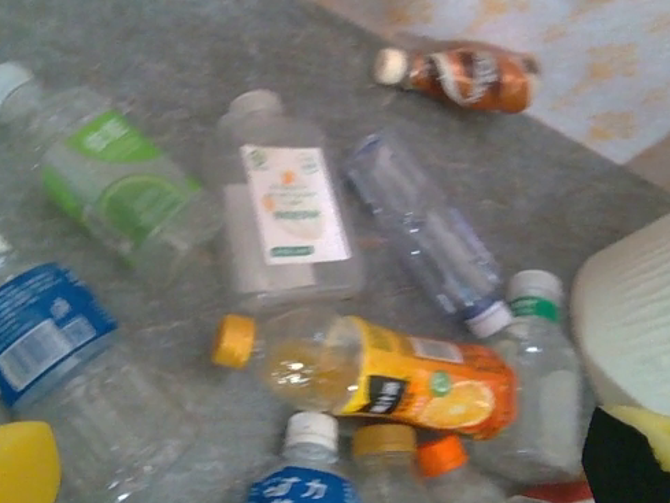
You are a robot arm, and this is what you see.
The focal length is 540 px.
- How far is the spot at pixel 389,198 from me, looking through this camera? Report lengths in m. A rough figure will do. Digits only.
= 0.43
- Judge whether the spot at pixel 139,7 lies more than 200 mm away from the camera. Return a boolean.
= true
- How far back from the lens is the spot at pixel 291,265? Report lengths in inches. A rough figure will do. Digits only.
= 13
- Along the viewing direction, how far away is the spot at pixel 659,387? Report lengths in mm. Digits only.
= 439
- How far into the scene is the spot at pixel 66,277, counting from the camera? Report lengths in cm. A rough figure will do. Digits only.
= 27
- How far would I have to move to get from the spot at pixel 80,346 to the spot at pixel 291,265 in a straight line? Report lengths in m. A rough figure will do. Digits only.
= 0.13
